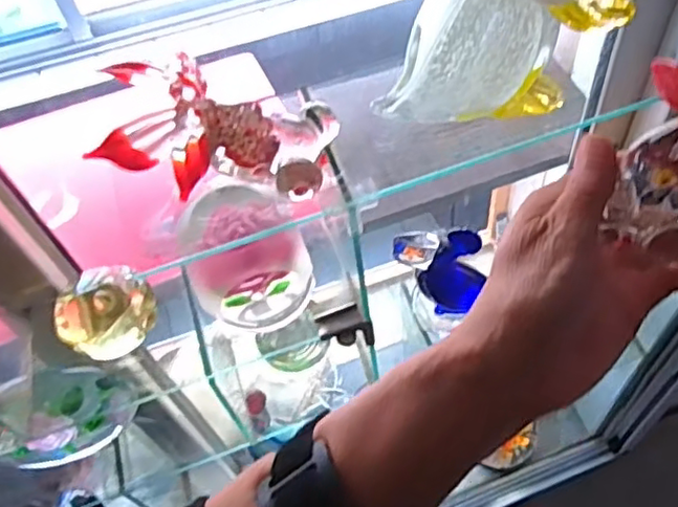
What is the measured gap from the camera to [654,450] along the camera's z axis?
113.4cm

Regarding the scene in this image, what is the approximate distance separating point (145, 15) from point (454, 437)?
1.713 m

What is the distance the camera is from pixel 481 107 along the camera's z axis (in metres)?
0.357

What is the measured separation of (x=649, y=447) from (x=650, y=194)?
0.988m

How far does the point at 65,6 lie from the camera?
158.5cm

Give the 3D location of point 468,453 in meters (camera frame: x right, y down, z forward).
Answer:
(0.053, 0.081, 0.273)

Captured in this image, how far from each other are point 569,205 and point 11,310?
0.399 m

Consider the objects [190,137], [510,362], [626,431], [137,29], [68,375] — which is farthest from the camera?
[137,29]

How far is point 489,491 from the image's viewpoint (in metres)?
1.050

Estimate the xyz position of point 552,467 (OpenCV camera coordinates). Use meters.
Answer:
(0.341, 0.340, 1.059)

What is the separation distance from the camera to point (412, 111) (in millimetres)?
367

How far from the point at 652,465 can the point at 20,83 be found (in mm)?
1632

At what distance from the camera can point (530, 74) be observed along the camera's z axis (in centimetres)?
35.0

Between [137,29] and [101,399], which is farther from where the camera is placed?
[137,29]

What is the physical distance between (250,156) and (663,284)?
0.687ft

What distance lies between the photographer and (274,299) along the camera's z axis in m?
0.460

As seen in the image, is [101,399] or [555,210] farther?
[101,399]

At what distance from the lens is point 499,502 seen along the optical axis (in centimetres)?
105.2

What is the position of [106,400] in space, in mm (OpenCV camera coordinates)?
(-187, 119, 564)

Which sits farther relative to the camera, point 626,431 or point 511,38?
point 626,431

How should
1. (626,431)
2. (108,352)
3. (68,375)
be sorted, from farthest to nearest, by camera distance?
(626,431), (68,375), (108,352)

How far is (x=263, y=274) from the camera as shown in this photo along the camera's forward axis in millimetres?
426

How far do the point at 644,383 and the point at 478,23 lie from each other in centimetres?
72.4
